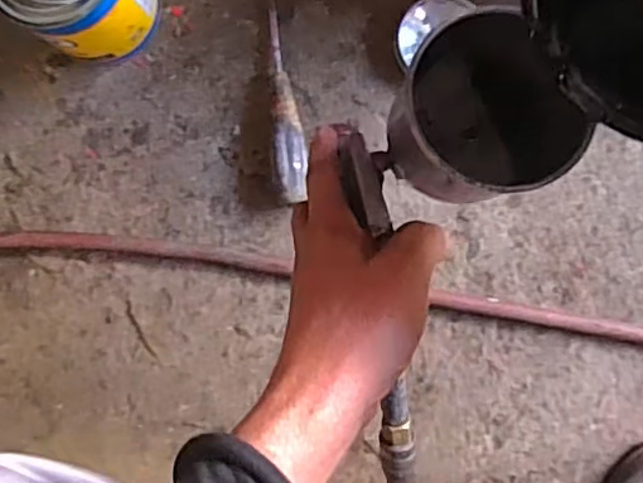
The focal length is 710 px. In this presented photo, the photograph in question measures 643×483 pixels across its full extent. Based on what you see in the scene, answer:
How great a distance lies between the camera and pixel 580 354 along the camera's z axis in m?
0.623

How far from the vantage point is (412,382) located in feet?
2.048

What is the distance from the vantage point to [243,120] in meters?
0.620

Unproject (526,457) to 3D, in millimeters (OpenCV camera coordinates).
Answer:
(165, 171, 631)

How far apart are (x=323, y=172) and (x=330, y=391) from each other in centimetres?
12.2

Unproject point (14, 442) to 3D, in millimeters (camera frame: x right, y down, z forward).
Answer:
(-273, 173, 644)

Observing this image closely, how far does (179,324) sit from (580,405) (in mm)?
340

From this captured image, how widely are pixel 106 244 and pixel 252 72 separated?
0.653ft

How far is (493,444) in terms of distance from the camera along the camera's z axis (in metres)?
0.630

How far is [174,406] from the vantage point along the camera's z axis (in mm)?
635

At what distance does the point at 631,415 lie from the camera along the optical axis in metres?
0.629

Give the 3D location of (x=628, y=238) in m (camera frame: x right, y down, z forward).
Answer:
(0.253, -0.006, 0.619)

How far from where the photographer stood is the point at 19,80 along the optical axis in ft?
2.033

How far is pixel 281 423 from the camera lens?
0.297 metres

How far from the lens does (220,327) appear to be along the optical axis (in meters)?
0.631
